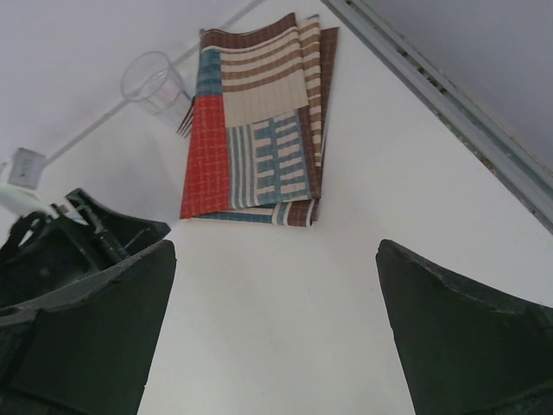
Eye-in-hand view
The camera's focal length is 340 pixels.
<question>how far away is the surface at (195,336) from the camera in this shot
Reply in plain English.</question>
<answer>The camera is 41.8 cm from the surface at (195,336).</answer>
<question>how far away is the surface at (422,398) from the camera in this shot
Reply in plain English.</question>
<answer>The camera is 10.3 cm from the surface at (422,398).</answer>
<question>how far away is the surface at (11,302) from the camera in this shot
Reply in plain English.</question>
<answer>The camera is 28.8 cm from the surface at (11,302).</answer>
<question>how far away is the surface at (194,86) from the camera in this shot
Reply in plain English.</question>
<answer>The camera is 54.3 cm from the surface at (194,86).</answer>
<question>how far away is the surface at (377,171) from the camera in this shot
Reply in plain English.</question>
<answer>The camera is 40.5 cm from the surface at (377,171).</answer>
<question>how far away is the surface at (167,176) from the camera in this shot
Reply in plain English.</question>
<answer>The camera is 51.4 cm from the surface at (167,176).</answer>
